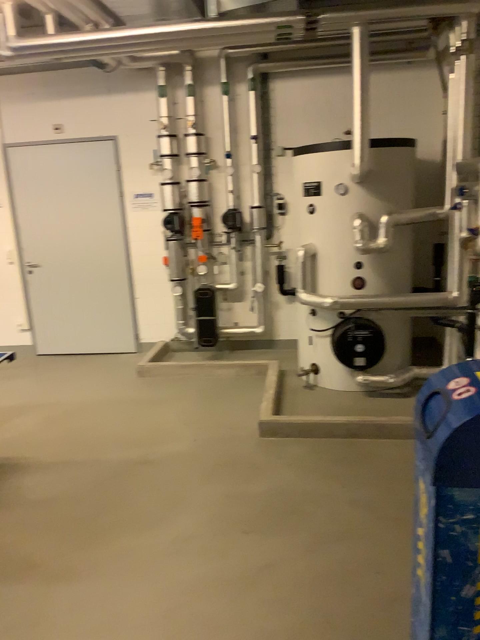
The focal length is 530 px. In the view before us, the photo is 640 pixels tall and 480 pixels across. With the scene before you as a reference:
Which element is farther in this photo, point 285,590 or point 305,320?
point 305,320

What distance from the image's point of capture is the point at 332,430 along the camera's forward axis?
356cm

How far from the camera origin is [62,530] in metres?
2.73

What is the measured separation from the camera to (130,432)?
3816mm

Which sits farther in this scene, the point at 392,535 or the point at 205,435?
the point at 205,435

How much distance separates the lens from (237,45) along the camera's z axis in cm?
389

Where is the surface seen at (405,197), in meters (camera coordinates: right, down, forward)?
(1.27, -0.88, 4.08)

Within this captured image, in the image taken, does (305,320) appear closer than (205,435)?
No

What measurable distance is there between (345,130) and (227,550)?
2882mm

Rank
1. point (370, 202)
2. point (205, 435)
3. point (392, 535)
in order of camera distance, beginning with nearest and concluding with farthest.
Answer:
point (392, 535) < point (205, 435) < point (370, 202)

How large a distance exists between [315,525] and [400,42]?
323 cm

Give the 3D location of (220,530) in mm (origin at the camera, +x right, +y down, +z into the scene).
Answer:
(-95, 1085, 2664)

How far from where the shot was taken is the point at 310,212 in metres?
4.19

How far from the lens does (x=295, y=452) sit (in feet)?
11.1

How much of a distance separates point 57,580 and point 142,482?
820 mm

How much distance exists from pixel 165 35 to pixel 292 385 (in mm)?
2806

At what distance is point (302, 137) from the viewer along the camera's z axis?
159 inches

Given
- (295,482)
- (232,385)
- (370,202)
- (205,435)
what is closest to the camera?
(295,482)

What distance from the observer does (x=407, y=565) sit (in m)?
2.34

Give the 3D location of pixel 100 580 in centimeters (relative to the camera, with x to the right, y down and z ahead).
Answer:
(-62, 118, 236)

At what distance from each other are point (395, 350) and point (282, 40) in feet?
8.17

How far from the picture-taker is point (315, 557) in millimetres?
2422

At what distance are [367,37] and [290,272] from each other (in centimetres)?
178
